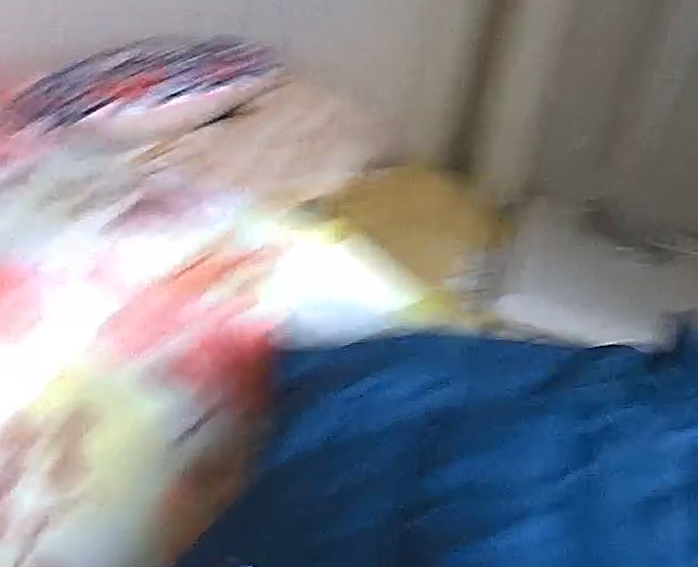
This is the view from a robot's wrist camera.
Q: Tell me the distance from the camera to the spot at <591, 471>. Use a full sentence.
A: The camera is separated from the spot at <591, 471> by 211 millimetres.
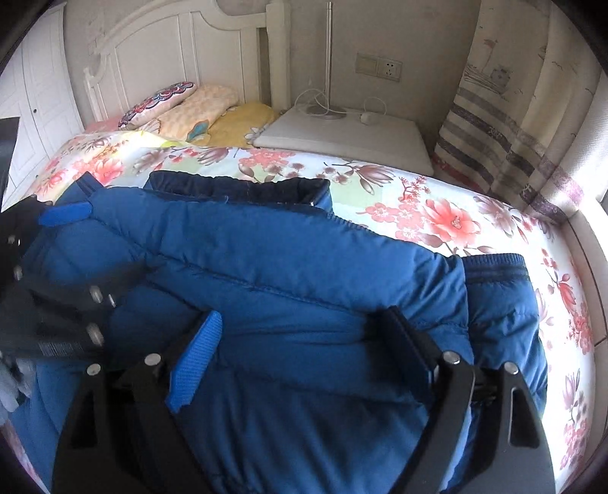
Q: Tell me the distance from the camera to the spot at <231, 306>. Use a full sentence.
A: The camera is separated from the spot at <231, 306> by 112 millimetres.
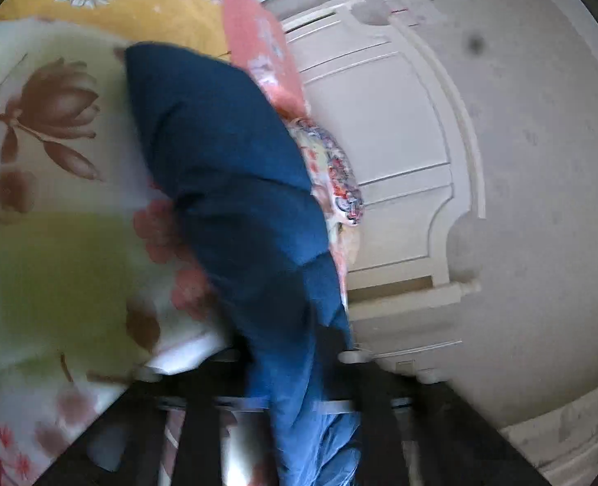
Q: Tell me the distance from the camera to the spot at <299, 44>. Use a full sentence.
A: The camera is separated from the spot at <299, 44> by 1021 millimetres.
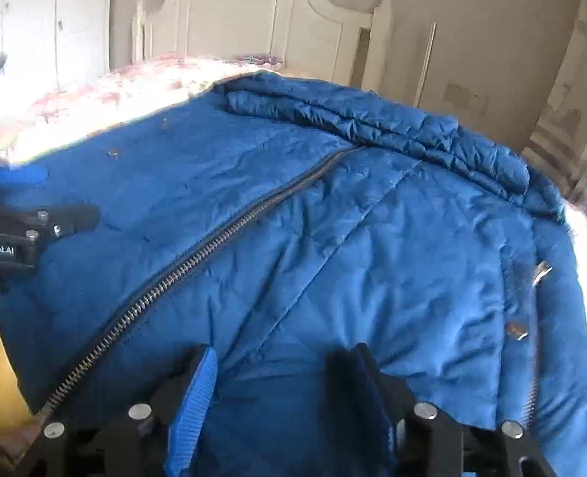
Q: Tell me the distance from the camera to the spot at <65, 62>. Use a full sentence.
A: The camera is separated from the spot at <65, 62> by 1456 millimetres.
